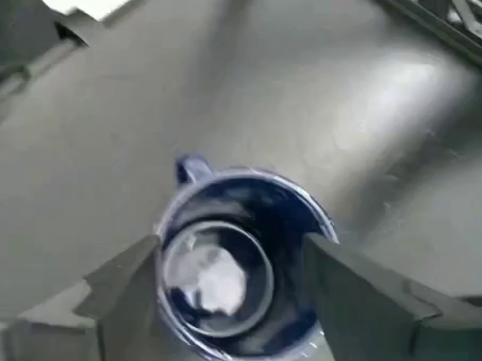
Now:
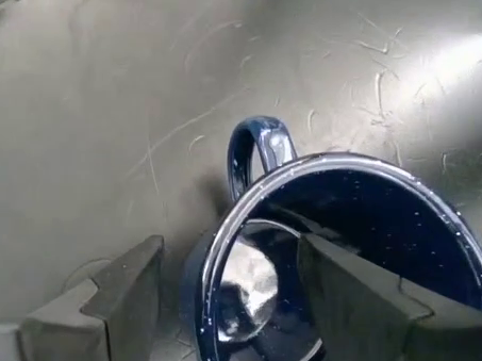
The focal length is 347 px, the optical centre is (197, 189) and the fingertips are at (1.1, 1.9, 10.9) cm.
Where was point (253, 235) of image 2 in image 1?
[215, 237]
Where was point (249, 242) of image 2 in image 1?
[213, 242]
